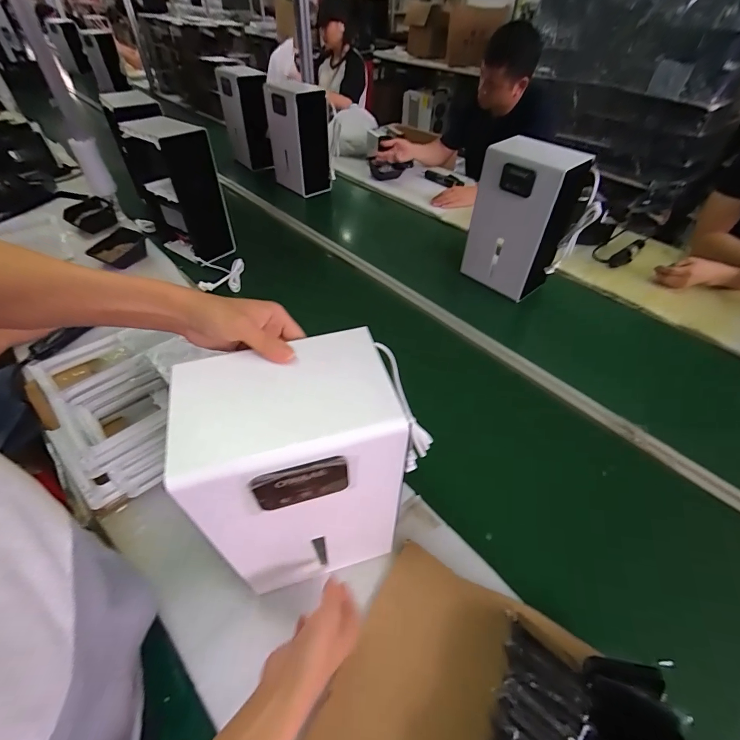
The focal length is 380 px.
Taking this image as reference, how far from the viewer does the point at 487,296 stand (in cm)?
114.4

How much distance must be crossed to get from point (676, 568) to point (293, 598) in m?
0.58

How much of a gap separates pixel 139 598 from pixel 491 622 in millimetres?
445

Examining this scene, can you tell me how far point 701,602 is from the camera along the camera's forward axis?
0.54 metres

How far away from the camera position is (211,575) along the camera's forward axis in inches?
22.17

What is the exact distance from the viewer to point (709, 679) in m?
0.49

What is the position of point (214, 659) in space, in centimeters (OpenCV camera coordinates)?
(-20.2, 37.7, 49.1)

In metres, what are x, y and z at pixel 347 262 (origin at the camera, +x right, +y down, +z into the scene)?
(-0.073, -0.349, 1.220)

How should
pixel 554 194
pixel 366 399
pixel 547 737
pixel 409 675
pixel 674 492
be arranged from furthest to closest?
pixel 554 194
pixel 674 492
pixel 409 675
pixel 547 737
pixel 366 399

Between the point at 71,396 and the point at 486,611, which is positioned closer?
the point at 486,611

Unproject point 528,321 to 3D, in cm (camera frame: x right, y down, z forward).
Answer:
(44.8, -13.8, 106.9)

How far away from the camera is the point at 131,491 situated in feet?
1.99

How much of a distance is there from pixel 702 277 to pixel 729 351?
28.7 cm

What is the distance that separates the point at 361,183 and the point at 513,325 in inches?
39.26

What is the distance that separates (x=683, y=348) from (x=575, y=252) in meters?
0.47

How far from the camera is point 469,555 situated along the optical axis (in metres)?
0.58

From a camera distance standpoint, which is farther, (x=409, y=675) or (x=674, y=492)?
(x=674, y=492)

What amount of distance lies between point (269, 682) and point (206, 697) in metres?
0.20

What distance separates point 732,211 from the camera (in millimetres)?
1109

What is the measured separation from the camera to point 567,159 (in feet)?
2.94

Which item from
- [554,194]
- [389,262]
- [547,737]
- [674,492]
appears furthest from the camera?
[389,262]

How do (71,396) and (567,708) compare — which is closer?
(567,708)

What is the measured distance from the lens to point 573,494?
67.4 centimetres
